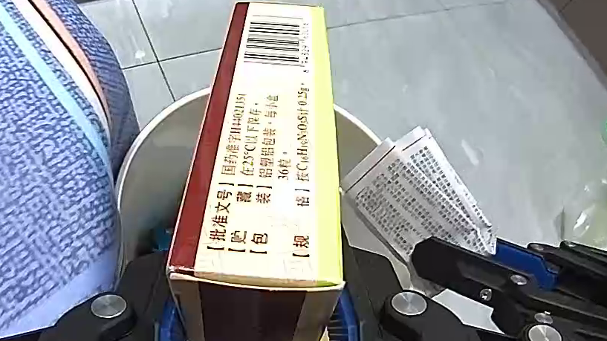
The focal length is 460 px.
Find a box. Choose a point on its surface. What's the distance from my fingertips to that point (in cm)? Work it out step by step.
Where the fingertips would meet: pixel (258, 230), depth ≈ 13.1 cm
Box: pixel (255, 281), depth ≈ 7.2 cm
Forward = object depth − fingertip depth = 7.2 − 13.1 = -5.9 cm
Right of the fingertips ≈ 0.0 cm
Down from the fingertips ≈ -0.7 cm
Distance = √(forward² + right² + down²) = √((-5.9)² + 0.0² + (-0.7)²) = 5.9 cm
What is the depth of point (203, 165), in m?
0.090
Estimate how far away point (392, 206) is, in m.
0.186
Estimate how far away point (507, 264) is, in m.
0.170
